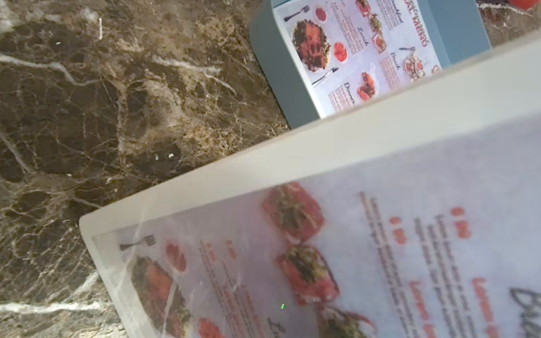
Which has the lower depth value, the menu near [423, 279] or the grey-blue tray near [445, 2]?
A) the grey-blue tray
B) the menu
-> B) the menu
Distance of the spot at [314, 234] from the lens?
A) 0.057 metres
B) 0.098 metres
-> B) 0.098 metres
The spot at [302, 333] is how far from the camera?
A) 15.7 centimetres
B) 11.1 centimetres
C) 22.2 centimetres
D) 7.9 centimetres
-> B) 11.1 centimetres
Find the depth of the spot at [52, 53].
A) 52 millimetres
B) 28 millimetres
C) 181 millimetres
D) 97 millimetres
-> C) 181 millimetres
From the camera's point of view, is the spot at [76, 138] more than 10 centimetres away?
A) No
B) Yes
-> B) Yes
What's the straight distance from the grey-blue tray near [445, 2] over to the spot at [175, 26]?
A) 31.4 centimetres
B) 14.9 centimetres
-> A) 31.4 centimetres
